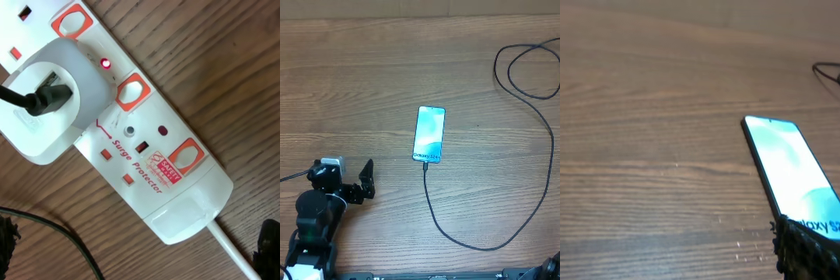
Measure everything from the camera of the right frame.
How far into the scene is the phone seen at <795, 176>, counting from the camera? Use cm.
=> 28.2 cm
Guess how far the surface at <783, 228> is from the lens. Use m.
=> 0.098 m
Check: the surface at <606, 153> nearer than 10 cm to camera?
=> no
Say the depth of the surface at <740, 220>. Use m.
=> 0.230 m
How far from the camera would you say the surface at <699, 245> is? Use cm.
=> 20.0 cm
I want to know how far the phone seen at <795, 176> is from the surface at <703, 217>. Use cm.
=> 11.8 cm
